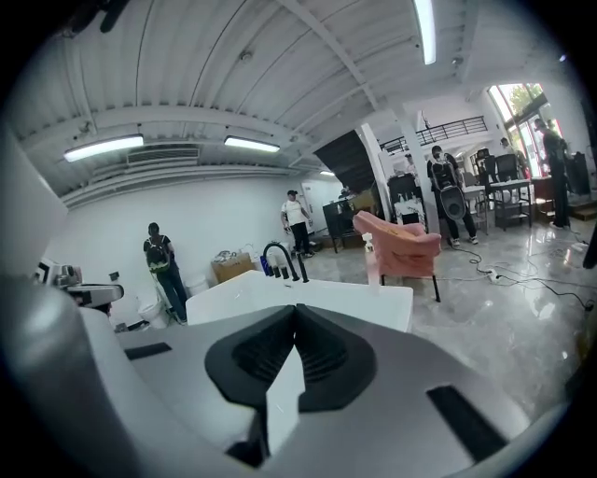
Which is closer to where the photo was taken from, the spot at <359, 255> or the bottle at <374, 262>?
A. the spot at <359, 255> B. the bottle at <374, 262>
B.

